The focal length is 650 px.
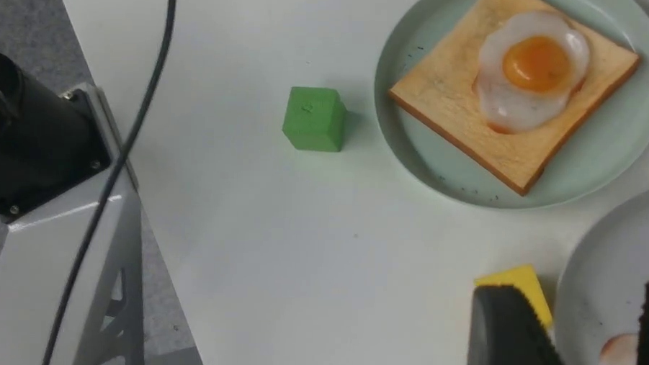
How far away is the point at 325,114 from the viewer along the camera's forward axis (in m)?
0.45

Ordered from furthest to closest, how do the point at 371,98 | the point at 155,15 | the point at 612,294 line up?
the point at 155,15, the point at 371,98, the point at 612,294

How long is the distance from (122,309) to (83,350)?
54 millimetres

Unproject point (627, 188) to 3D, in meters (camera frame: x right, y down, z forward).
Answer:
(0.189, 0.004, 0.411)

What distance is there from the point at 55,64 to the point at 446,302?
1.40 m

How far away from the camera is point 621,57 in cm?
42.2

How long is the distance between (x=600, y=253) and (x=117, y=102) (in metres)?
0.38

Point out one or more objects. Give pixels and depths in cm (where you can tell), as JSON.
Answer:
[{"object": "yellow block", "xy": [516, 279]}, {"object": "green block", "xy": [314, 117], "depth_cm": 44.8}]

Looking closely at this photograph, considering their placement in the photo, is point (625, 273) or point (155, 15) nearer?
point (625, 273)

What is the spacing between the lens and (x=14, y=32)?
5.366 ft

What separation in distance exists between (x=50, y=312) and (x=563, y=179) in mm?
389

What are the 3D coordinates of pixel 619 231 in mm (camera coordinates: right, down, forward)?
(177, 29, 397)

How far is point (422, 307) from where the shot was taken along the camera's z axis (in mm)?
419

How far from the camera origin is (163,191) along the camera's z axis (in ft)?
1.64

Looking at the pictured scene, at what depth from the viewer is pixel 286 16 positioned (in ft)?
1.73

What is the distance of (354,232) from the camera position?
44.9 cm

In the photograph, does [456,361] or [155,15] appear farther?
[155,15]

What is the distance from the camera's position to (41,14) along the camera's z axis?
163.5cm
